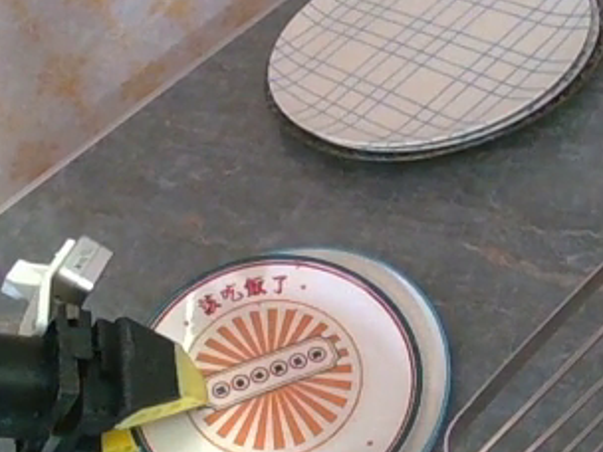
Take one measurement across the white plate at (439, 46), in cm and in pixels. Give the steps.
Physical size ~ 25.5 cm
Edges: (268, 84), (598, 13)
Size in pixels = sqrt((598 - 268)**2 + (84 - 13)**2) = 338 px
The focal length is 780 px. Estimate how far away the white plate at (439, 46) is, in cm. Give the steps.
Distance from the camera = focal length * physical size / size in pixels = 780 * 25.5 / 338 = 58.8 cm
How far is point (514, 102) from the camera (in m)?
0.543
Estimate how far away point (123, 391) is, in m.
0.418
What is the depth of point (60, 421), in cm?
41.0
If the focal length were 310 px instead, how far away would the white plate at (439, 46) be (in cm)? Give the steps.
Distance from the camera = focal length * physical size / size in pixels = 310 * 25.5 / 338 = 23.4 cm
